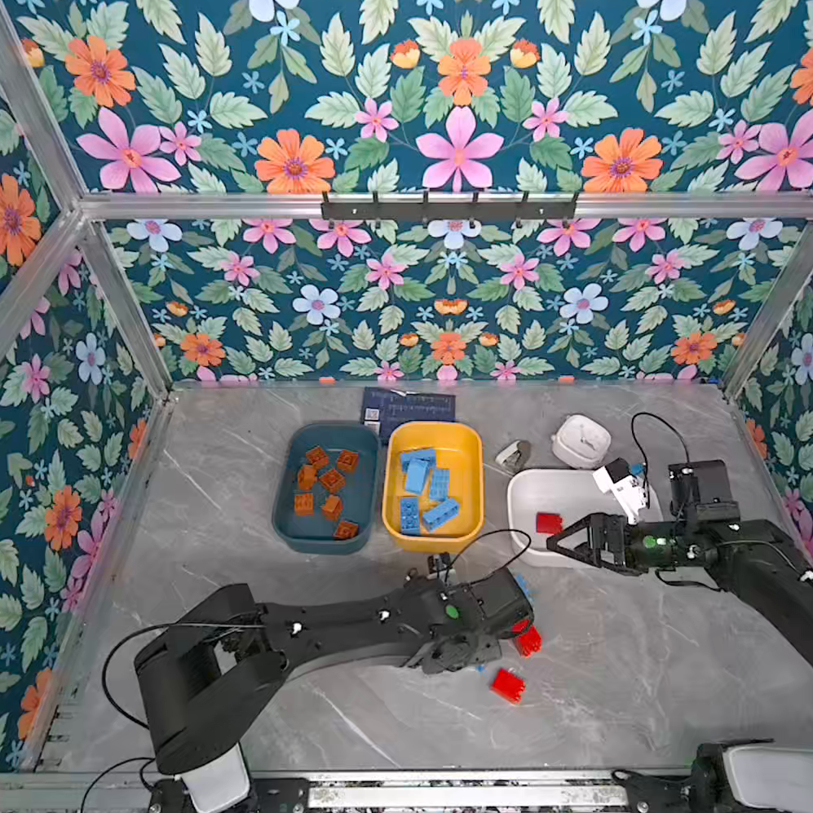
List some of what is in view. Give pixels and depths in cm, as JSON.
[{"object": "red lego", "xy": [504, 683], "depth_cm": 85.3}, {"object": "dark blue card", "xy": [384, 408], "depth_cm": 116.3}, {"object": "white round device", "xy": [581, 442], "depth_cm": 108.6}, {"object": "small grey clip", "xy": [514, 457], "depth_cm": 108.5}]
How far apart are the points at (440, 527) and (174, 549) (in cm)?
44.1
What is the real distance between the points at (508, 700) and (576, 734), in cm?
9.8
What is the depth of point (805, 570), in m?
0.546
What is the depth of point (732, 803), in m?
0.641
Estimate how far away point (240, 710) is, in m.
0.430
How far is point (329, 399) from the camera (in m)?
1.207
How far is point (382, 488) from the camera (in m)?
0.990
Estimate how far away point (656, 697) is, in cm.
84.1
